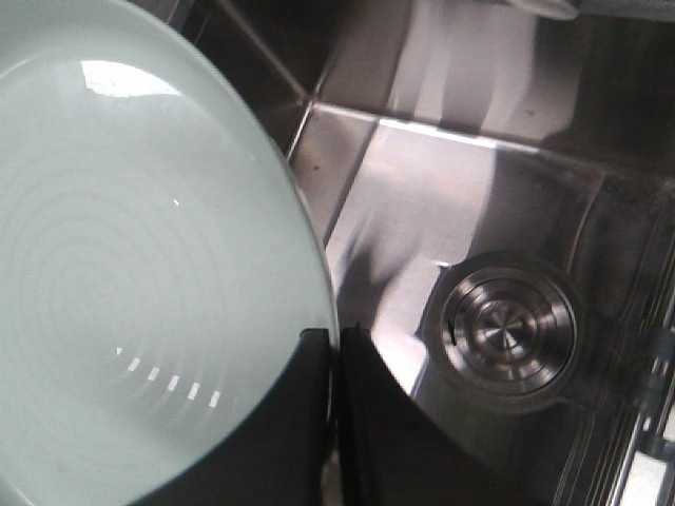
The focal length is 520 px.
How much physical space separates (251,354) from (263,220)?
41 mm

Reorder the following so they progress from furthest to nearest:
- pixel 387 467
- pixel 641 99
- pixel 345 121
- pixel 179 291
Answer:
pixel 345 121 > pixel 641 99 > pixel 179 291 > pixel 387 467

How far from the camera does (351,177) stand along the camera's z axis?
1.894 ft

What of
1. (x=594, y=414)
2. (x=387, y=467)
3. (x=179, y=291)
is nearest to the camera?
(x=387, y=467)

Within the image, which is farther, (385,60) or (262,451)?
(385,60)

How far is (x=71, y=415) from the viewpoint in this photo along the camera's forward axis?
18.5 cm

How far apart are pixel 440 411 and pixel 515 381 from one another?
7.3 centimetres

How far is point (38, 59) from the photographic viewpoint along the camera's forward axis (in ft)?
0.55

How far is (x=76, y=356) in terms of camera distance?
18.3 cm

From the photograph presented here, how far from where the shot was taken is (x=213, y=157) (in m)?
0.15

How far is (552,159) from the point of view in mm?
491

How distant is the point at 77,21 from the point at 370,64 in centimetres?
34.1

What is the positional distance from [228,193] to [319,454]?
9.8 cm

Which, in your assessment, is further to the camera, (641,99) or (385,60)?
(385,60)

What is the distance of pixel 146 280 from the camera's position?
171 millimetres

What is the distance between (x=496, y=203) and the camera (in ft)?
1.67

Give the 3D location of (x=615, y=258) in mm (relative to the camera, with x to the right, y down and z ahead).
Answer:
(234, 16, 457)

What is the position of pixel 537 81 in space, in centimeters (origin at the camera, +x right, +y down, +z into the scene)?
(14.3, -11.7, 38.9)

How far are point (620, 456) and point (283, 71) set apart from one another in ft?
1.50

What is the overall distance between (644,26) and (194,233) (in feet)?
0.92

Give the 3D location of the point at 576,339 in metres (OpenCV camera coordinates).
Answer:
(0.199, 0.085, 0.454)

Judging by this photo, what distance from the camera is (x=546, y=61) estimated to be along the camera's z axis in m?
0.36
